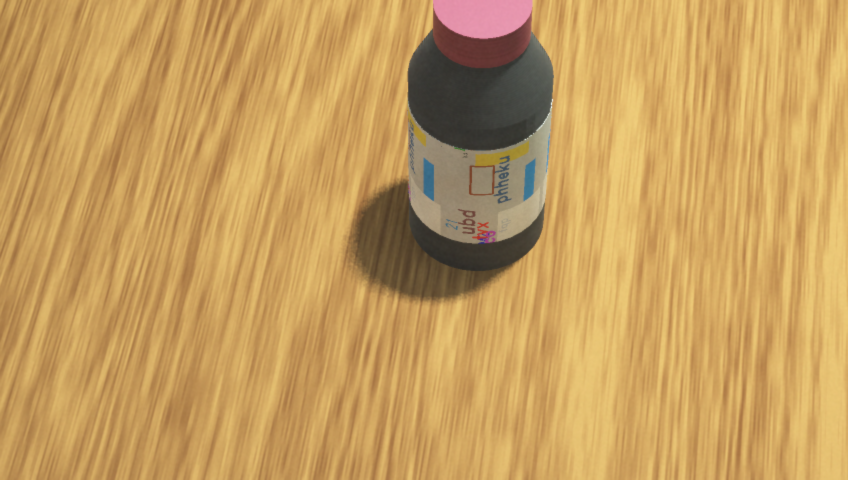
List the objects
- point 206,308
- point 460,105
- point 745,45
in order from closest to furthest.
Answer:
point 460,105 < point 206,308 < point 745,45

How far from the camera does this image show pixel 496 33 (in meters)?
0.636

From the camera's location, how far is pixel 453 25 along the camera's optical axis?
25.13 inches

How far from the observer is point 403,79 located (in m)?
0.765

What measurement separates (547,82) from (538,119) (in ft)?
0.039

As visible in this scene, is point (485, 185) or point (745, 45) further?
point (745, 45)

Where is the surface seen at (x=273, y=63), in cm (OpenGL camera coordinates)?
(-5.4, 6.3, -77.0)

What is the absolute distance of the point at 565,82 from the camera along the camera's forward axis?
764mm

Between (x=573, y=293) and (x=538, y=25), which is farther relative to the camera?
(x=538, y=25)

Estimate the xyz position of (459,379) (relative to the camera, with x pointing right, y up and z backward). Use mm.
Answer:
(11, -45, -685)

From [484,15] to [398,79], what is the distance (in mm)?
127

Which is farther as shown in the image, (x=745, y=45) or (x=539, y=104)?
(x=745, y=45)

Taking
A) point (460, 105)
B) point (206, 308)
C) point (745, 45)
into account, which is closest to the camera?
point (460, 105)

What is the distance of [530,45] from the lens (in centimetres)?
65.5

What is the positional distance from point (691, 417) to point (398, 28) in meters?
0.193

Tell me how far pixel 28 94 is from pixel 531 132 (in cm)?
19.9

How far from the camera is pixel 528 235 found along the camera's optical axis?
2.325ft

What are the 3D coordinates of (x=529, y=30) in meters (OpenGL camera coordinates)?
(0.032, 0.063, -0.647)

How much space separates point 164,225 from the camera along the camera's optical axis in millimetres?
724

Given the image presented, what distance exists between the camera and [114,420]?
0.676 metres

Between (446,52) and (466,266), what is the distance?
0.300 feet

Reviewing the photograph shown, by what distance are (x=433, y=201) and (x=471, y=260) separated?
0.092ft

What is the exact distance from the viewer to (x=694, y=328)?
697 millimetres
